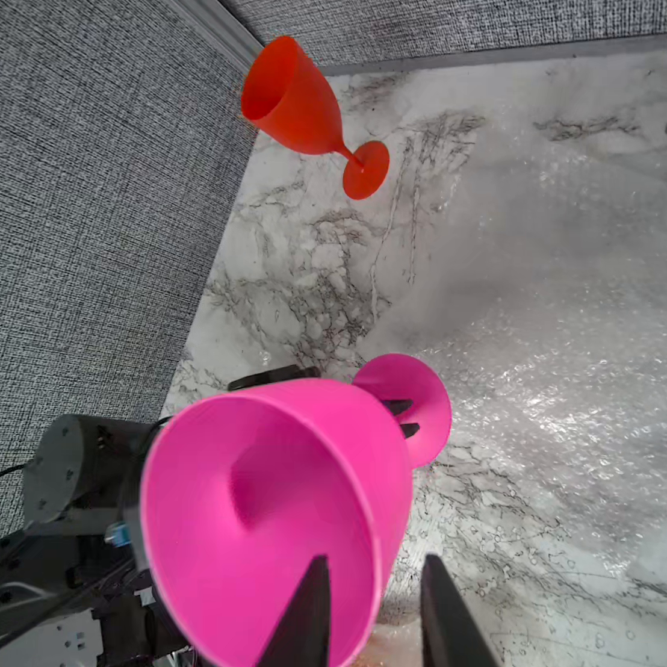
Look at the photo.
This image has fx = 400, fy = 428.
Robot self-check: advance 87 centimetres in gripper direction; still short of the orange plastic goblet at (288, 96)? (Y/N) N.
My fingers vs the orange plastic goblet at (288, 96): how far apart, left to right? I'd say 0.086 metres to the left.
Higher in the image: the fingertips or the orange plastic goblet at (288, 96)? The orange plastic goblet at (288, 96) is higher in the image.
